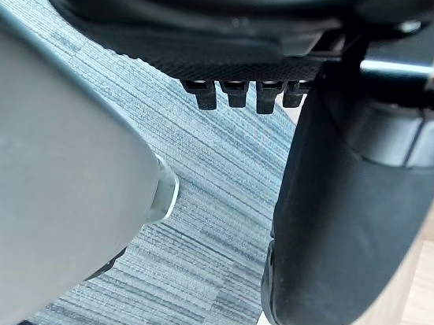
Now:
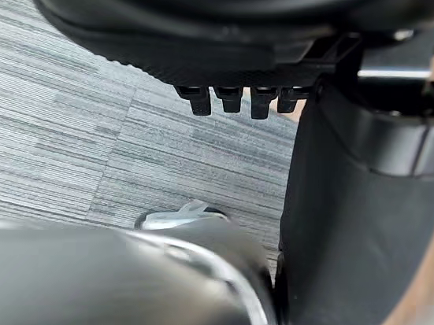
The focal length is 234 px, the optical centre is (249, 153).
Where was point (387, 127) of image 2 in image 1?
on the gripper
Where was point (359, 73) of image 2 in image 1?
moved
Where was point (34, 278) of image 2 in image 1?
out of view
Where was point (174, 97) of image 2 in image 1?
hidden
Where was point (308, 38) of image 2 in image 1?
on the gripper
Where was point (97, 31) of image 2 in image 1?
on the gripper
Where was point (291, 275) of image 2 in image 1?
on the gripper
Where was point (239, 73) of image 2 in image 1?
on the gripper
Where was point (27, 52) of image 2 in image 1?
out of view
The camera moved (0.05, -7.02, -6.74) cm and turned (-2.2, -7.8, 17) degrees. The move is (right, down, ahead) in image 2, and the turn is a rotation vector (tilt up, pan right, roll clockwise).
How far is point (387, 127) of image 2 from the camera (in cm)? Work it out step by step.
Match in image 1: it moves with the camera, so can't triangulate
Estimated depth: about 4.1 cm
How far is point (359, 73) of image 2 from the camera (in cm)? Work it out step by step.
Match in image 1: it moved, so can't triangulate
Estimated depth: about 4.8 cm
